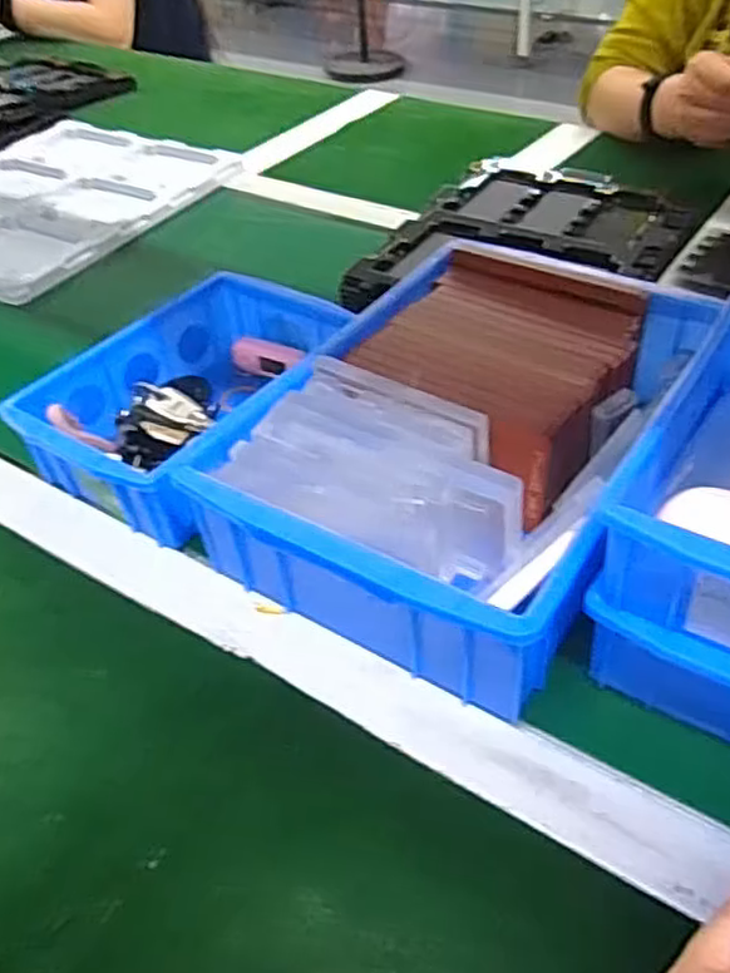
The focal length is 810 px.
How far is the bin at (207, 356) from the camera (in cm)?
53.6
